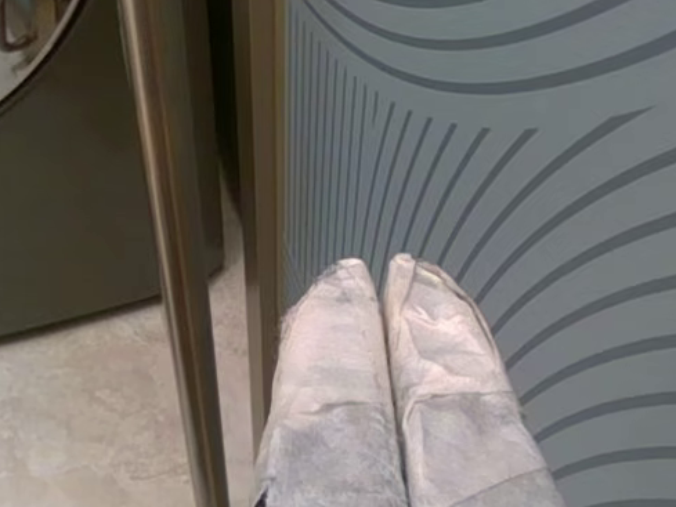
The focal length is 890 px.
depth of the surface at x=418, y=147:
12 inches
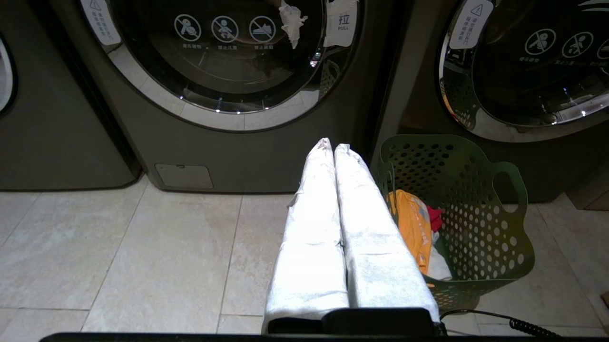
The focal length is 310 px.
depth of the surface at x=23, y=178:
36 inches
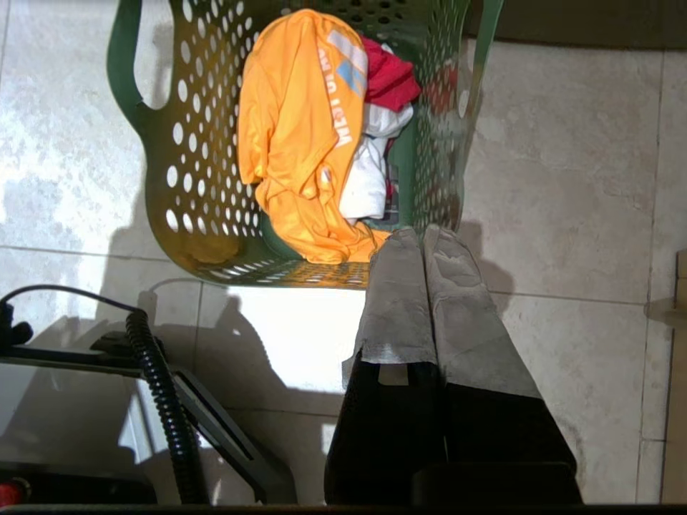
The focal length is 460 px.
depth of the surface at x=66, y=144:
27 inches
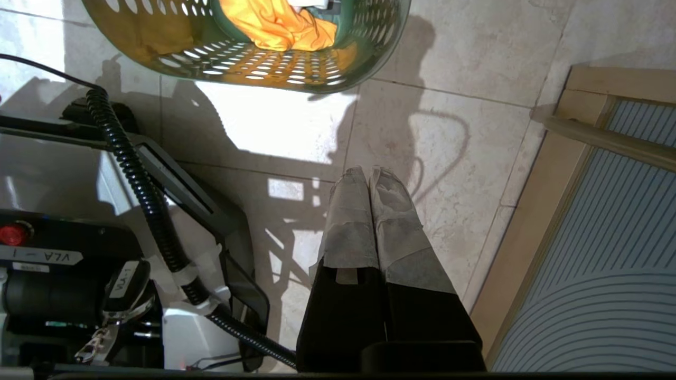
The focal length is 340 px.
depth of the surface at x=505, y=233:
28 inches
